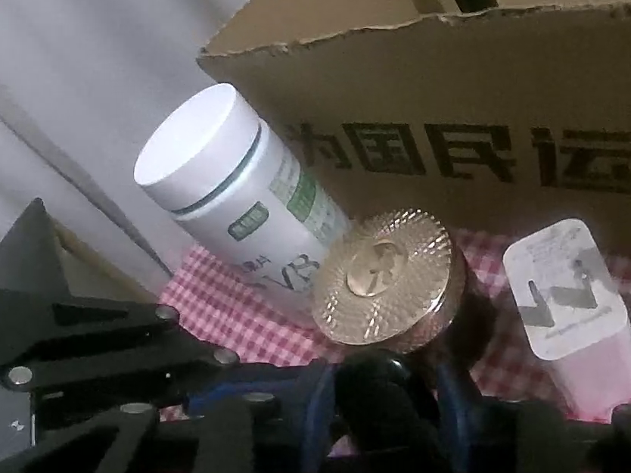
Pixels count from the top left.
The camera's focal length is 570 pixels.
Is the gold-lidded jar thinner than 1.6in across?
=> No
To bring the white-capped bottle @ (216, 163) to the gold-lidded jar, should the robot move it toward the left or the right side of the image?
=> Right
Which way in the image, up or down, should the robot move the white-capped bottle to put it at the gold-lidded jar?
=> Down
